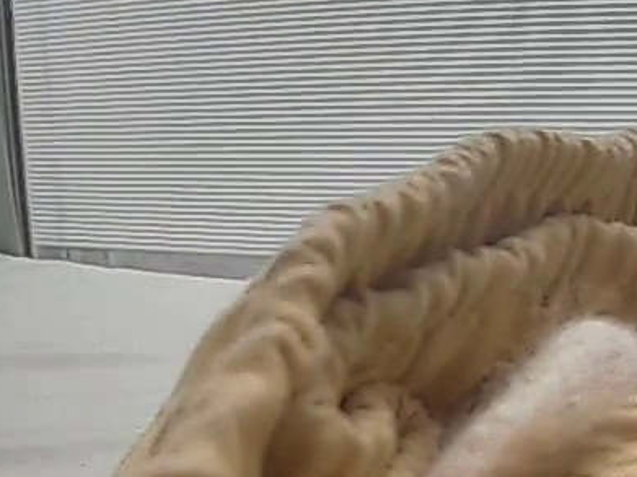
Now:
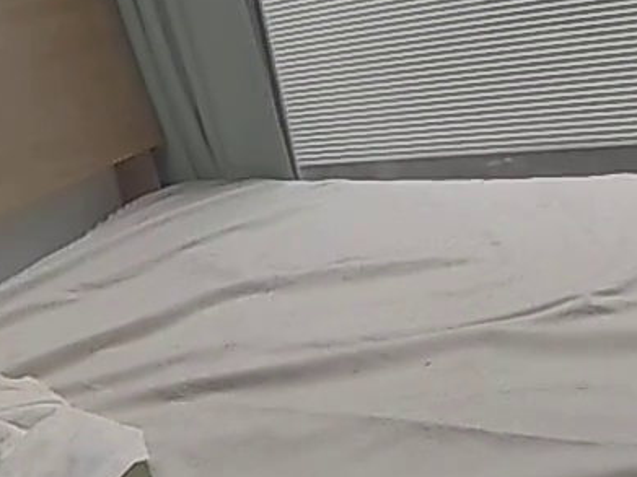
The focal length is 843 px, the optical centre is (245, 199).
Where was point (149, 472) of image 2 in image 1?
out of view
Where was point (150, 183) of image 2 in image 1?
out of view
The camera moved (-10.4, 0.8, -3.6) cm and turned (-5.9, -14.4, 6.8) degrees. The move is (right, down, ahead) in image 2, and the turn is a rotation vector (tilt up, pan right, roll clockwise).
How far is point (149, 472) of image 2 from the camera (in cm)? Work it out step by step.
Match in image 1: out of view, so can't triangulate
Depth by eye ≈ 69.0 cm
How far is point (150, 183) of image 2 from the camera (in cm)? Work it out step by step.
Match in image 1: out of view, so can't triangulate
Depth by eye ≈ 168.3 cm
